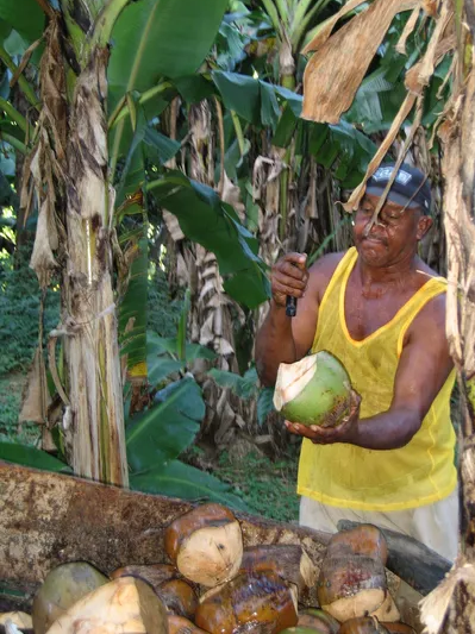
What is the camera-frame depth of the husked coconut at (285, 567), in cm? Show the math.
Opposite edges: (245, 549), (316, 577)
Actual span parallel to the image plane ≈ 16.7 cm
Span in the image = √((316 − 245)² + (577 − 549)²) = 76 px
Focal length ≈ 710 px
Distance = focal length × actual span ÷ span in the image = 710 × 16.7 ÷ 76 = 156.0 cm
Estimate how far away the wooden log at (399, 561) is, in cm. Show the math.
Opposite edges: (341, 520), (433, 589)
Actual span parallel to the image plane ≈ 25.5 cm
Span in the image = √((433 − 341)² + (589 − 520)²) = 115 px
Distance = focal length × actual span ÷ span in the image = 710 × 25.5 ÷ 115 = 157.4 cm
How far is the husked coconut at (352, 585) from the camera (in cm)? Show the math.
Opposite edges: (317, 589), (387, 589)
Actual span parallel to the image plane ≈ 14.2 cm
Span in the image = 387 − 317 = 70 px
Distance = focal length × actual span ÷ span in the image = 710 × 14.2 ÷ 70 = 144.0 cm
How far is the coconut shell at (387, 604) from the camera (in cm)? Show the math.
Opposite edges: (388, 590), (370, 615)
Actual span parallel to the image plane ≈ 6.6 cm
Span in the image = √((388 − 370)² + (615 − 590)²) = 31 px
Distance = focal length × actual span ÷ span in the image = 710 × 6.6 ÷ 31 = 151.2 cm
